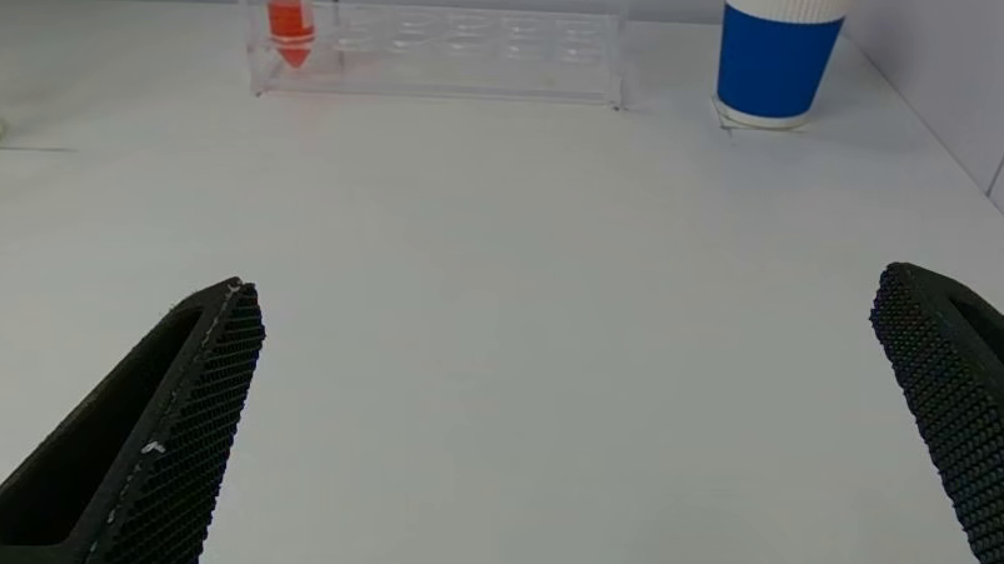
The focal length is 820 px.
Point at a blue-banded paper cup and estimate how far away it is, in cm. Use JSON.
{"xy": [784, 11], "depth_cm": 45.2}
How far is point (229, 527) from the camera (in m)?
0.258
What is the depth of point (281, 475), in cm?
27.5
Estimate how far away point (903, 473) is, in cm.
28.5
